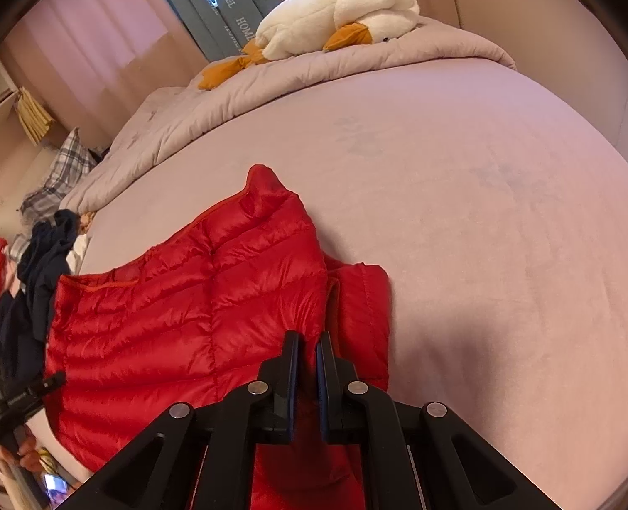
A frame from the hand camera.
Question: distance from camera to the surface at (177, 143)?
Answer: 58.8 cm

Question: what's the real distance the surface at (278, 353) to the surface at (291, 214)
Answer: 9.3 cm

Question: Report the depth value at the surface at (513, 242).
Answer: 18.0 cm

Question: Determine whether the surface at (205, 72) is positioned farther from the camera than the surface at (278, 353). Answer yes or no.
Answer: yes

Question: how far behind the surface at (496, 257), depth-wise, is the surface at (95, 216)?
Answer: 52.1 cm

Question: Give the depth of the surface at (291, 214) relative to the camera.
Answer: 17.0 cm

